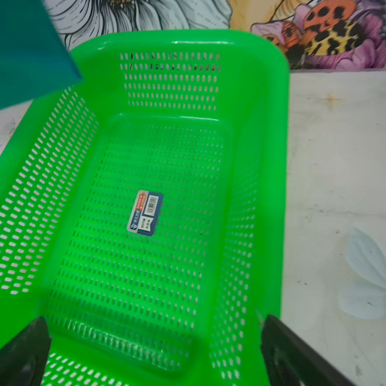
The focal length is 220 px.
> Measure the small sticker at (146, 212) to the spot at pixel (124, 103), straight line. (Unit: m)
0.172 m
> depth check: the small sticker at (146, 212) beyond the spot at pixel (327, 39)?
no
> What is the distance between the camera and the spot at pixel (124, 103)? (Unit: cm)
33.0 cm
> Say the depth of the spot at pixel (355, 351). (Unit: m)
0.215 m
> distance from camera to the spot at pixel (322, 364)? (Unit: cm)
7.0 cm
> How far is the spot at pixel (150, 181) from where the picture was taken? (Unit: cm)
29.0 cm
